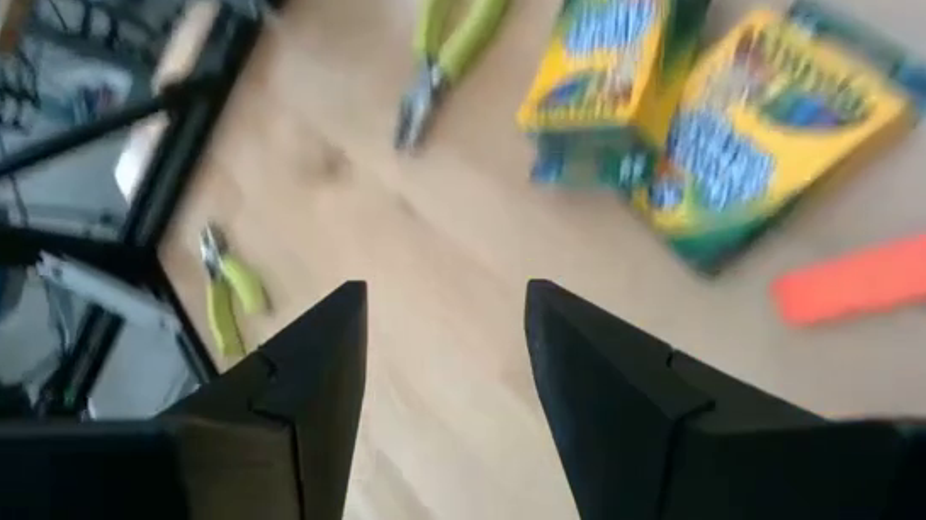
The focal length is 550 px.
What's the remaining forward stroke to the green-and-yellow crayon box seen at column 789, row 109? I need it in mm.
Close to 129 mm.
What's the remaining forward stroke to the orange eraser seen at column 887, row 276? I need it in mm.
Close to 89 mm.
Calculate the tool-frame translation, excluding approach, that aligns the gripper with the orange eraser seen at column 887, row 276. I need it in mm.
The alignment correction needed for the orange eraser seen at column 887, row 276 in gripper coordinates is 173 mm right and 40 mm down.
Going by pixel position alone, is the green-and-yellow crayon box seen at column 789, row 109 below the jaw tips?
No.
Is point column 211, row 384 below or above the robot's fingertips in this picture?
In the picture, point column 211, row 384 is below the robot's fingertips.
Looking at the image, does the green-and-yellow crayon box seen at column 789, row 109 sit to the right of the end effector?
Yes.
